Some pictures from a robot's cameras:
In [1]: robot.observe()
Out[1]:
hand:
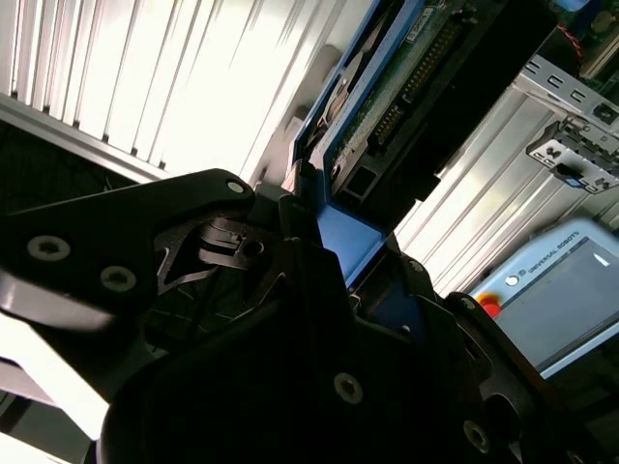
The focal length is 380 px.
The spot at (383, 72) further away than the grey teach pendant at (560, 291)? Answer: no
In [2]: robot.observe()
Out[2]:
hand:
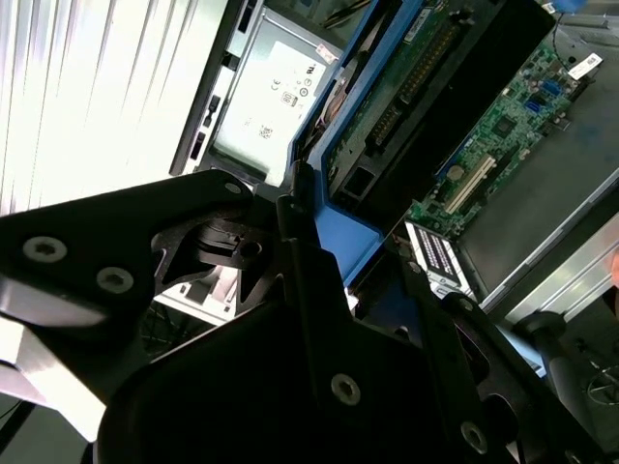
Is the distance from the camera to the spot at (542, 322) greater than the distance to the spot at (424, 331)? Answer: yes
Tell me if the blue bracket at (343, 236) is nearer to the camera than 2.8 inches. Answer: no
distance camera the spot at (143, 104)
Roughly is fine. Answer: about 19 inches
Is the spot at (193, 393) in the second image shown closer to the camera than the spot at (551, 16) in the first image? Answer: yes
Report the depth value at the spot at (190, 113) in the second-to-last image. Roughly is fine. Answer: about 19 inches
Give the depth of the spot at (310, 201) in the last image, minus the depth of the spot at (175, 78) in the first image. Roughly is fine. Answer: -13 inches
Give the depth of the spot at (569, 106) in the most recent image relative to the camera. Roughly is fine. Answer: about 17 inches
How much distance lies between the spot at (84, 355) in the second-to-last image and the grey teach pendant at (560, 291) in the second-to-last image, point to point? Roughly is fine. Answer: about 25 inches
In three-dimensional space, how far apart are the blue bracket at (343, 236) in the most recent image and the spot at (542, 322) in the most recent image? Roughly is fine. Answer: about 24 inches
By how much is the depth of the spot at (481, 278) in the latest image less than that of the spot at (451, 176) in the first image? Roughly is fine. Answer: 3 inches
